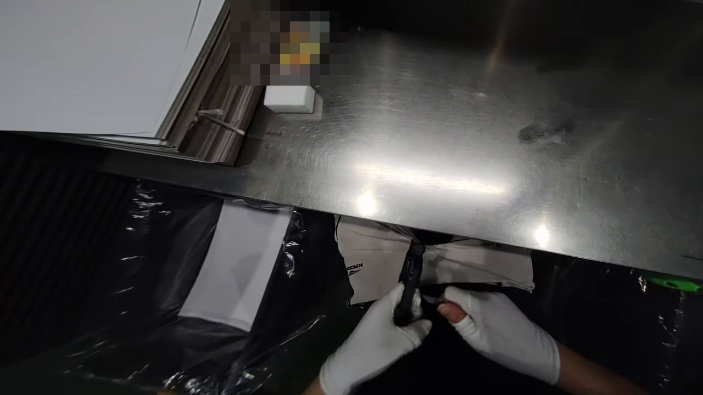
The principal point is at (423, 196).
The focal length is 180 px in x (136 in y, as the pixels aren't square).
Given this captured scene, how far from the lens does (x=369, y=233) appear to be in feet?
1.297

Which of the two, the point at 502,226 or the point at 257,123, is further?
the point at 257,123

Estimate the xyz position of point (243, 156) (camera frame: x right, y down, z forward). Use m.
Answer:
(-0.276, -0.081, 0.275)

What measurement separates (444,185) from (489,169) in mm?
73

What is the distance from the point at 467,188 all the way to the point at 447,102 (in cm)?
18.1

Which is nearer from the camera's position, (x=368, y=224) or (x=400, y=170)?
(x=400, y=170)

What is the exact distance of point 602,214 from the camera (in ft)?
0.840

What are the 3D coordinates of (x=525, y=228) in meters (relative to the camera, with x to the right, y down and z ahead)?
(0.145, 0.060, 0.253)

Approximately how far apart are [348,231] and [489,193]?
314 millimetres

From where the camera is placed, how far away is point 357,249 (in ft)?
1.277

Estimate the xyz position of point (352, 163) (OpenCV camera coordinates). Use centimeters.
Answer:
(-10.6, -6.6, 26.9)

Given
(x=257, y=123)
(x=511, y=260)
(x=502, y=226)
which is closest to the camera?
(x=502, y=226)

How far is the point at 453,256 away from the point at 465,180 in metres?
0.237

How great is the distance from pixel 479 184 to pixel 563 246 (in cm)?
16.5

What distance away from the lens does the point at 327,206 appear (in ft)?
0.866

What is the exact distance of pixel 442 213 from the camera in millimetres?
257

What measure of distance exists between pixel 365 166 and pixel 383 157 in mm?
32

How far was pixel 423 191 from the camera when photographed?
0.261 metres

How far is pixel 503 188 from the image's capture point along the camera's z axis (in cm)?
26.0

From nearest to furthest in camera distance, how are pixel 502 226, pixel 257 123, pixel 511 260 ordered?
pixel 502 226, pixel 257 123, pixel 511 260

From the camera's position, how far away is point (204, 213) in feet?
1.712

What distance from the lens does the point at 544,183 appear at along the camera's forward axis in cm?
26.0

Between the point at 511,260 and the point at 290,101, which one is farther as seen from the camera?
the point at 511,260
